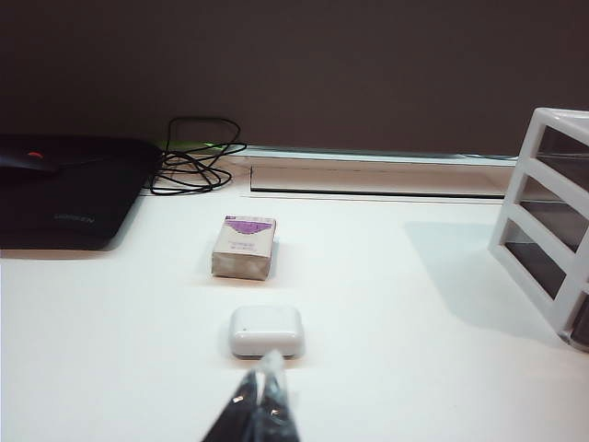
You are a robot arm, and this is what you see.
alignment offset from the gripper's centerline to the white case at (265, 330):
Left 0.020 meters and down 0.144 meters.
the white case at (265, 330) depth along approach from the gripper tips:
0.171 meters.
